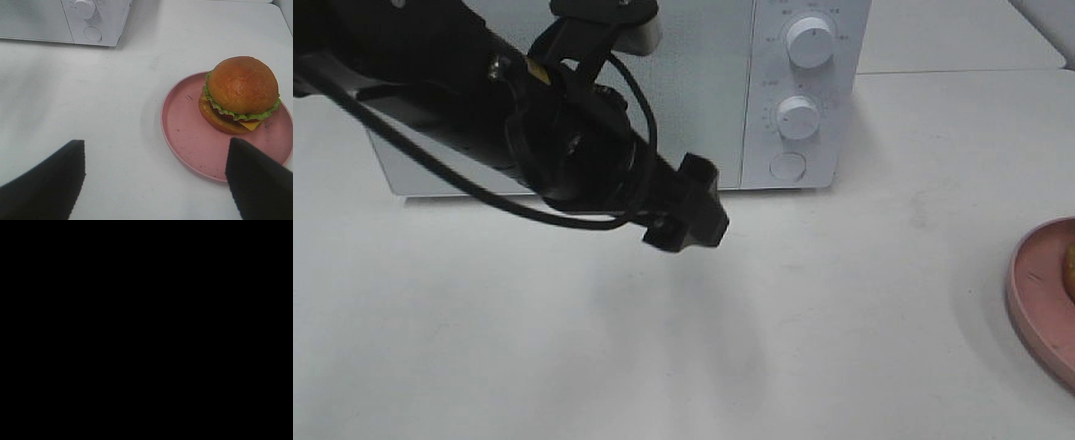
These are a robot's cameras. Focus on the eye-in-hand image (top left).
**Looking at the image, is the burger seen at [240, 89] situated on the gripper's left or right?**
right

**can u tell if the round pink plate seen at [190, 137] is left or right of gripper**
right

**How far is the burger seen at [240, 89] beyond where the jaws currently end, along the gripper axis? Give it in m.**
0.220 m

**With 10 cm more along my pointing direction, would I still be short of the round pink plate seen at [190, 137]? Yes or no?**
yes

